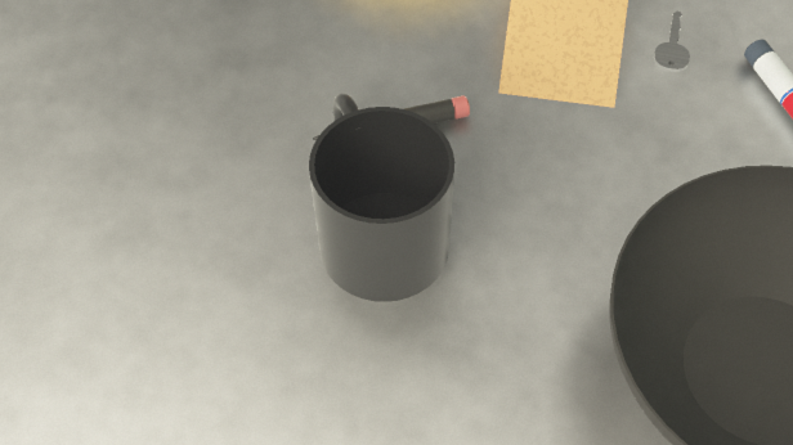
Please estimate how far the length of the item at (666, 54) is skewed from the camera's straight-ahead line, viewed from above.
around 15°
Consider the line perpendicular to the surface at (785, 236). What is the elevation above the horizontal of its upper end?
around 47°
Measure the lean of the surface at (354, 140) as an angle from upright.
around 0°
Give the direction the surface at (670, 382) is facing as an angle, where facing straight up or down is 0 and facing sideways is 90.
around 34°
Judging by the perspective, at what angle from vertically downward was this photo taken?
around 34°
